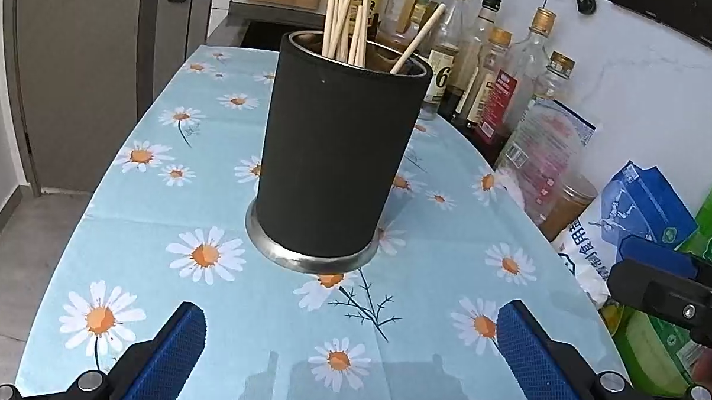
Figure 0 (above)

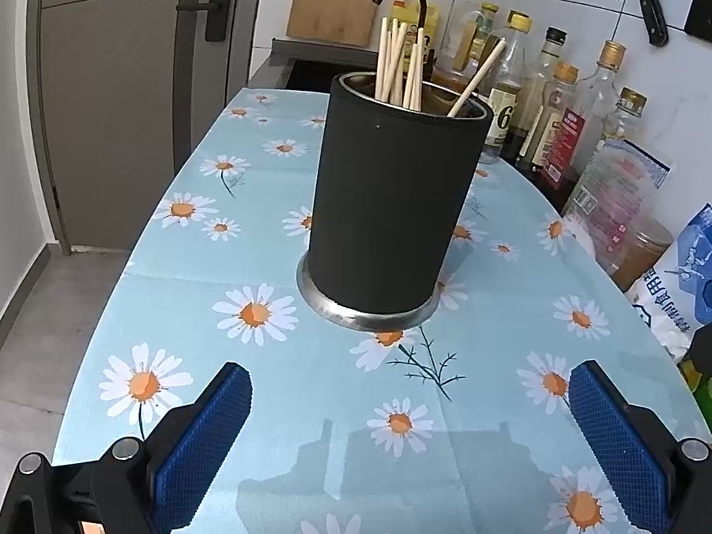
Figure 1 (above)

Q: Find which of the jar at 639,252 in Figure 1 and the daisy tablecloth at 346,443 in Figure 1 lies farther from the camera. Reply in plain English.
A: Between the jar at 639,252 in Figure 1 and the daisy tablecloth at 346,443 in Figure 1, the greater distance from the camera belongs to the jar.
